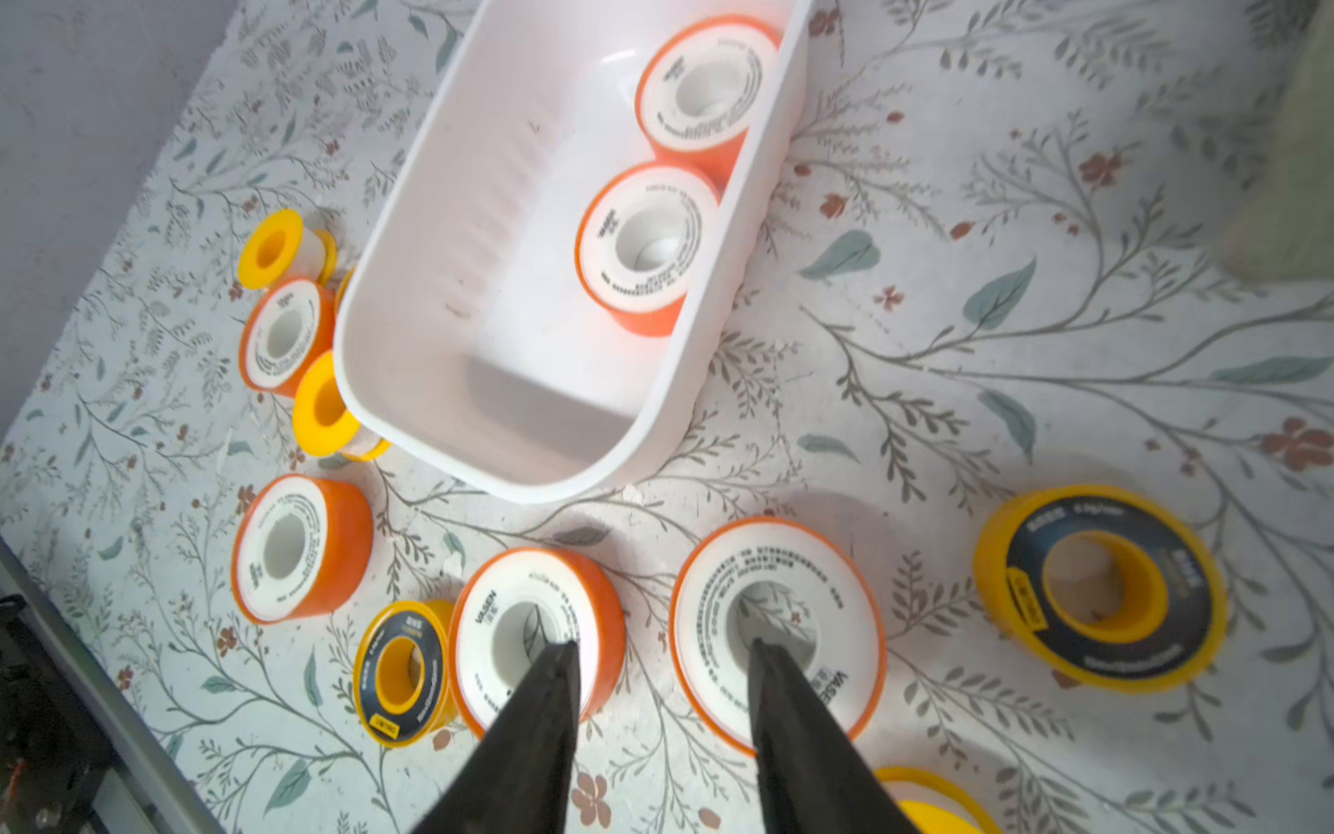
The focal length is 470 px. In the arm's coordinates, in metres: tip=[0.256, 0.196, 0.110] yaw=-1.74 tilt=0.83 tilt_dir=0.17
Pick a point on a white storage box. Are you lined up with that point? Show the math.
White storage box: pixel (488, 369)
Spot straight below the gripper: (744, 627)
Offset right in the image: about -0.134 m
Offset up in the image: about 0.115 m
Image right, in the arm's axes = (cos(yaw), sin(yaw)) = (cos(-1.74), sin(-1.74)) = (-0.168, -0.986)
Image up, in the arm's axes = (-sin(yaw), cos(yaw)) = (0.986, -0.168)
Move = offset right * image right + offset up * image up = -0.134 * (-0.168, -0.986) + 0.115 * (0.986, -0.168) = (0.136, 0.113) m
Goal = tip + move = (0.256, 0.196) + (0.136, 0.113) = (0.392, 0.309) m
Distance to move = sqrt(0.136^2 + 0.113^2) = 0.177 m
Lined up (within 0.02 m)? 0.177 >= 0.02, so no
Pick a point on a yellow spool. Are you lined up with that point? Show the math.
Yellow spool: pixel (1155, 644)
Spot straight below the gripper: (744, 627)
Offset right in the image: about 0.117 m
Offset up in the image: about 0.001 m
Image right, in the arm's axes = (cos(yaw), sin(yaw)) = (cos(-1.74), sin(-1.74)) = (-0.168, -0.986)
Image up, in the arm's axes = (-sin(yaw), cos(yaw)) = (0.986, -0.168)
Move = offset right * image right + offset up * image up = 0.117 * (-0.168, -0.986) + 0.001 * (0.986, -0.168) = (-0.019, -0.116) m
Goal = tip + move = (0.256, 0.196) + (-0.019, -0.116) = (0.237, 0.080) m
Distance to move = sqrt((-0.019)^2 + (-0.116)^2) = 0.118 m
Lined up (within 0.02 m)? 0.118 >= 0.02, so no
